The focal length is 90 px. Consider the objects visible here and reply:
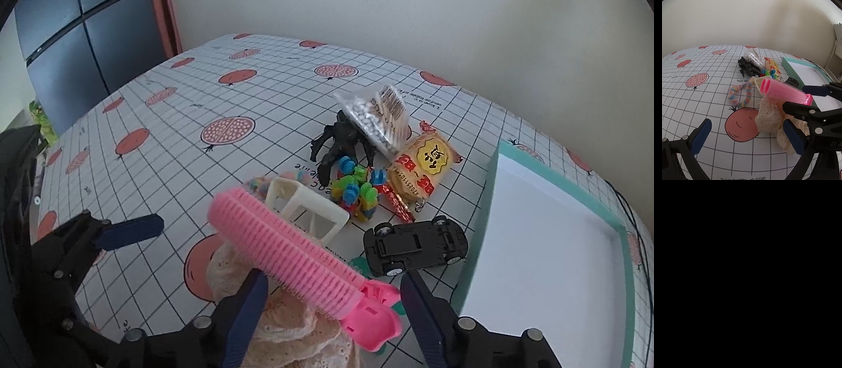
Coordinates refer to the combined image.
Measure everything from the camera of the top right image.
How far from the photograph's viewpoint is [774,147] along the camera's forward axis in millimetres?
111

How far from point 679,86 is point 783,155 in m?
0.293

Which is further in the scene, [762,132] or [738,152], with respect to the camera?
[762,132]

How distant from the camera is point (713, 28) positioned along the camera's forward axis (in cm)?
39.8

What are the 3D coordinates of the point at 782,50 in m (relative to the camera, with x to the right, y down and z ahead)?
(0.204, -0.267, 0.499)

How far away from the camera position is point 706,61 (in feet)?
0.926

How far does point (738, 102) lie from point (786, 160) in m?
0.142

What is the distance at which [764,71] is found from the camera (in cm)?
19.0

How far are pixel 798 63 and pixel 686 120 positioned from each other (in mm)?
436

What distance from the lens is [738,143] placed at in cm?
11.1

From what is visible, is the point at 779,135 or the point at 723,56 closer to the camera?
the point at 779,135

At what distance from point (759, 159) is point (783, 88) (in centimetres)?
11.0

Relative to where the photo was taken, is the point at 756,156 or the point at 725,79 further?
the point at 725,79

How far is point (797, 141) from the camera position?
0.216 feet

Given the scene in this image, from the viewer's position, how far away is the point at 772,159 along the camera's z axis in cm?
9.7

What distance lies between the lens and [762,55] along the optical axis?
36.2 centimetres

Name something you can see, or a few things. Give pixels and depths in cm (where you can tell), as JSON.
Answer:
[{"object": "clip", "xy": [783, 91], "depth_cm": 10.6}, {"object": "pastel hair tie", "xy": [738, 94]}, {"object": "lace", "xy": [769, 119]}]

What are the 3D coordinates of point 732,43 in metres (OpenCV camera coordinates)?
(-0.123, -0.303, 0.481)
